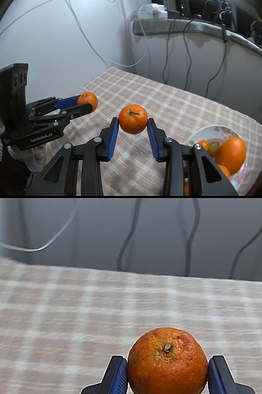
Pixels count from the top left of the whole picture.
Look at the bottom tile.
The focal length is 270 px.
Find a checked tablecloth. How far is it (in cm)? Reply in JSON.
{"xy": [41, 318], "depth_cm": 25.7}
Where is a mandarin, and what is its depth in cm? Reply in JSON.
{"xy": [167, 374], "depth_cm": 10.8}
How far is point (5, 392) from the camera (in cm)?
18.5
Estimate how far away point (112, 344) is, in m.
0.250
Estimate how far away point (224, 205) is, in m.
0.488
